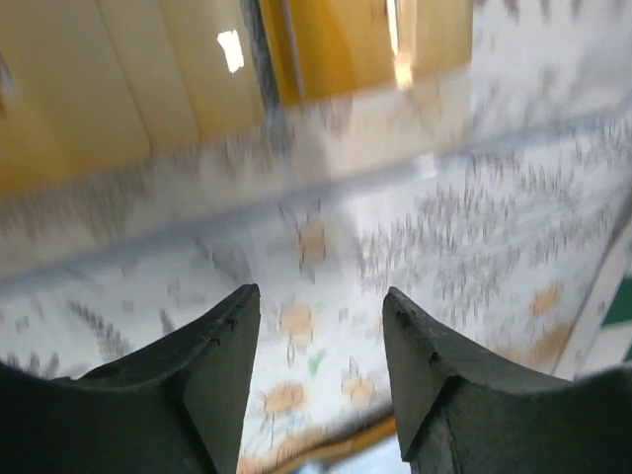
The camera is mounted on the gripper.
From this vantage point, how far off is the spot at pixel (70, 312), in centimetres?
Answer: approx. 13.7 centimetres
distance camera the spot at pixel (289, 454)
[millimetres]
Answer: approx. 204 millimetres
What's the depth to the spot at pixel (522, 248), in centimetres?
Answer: approx. 18.8 centimetres
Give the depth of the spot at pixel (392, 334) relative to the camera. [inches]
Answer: approx. 4.9 inches
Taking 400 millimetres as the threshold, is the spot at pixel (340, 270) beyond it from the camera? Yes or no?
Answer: no
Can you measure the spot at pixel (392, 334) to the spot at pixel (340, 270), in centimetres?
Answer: approx. 4.3 centimetres
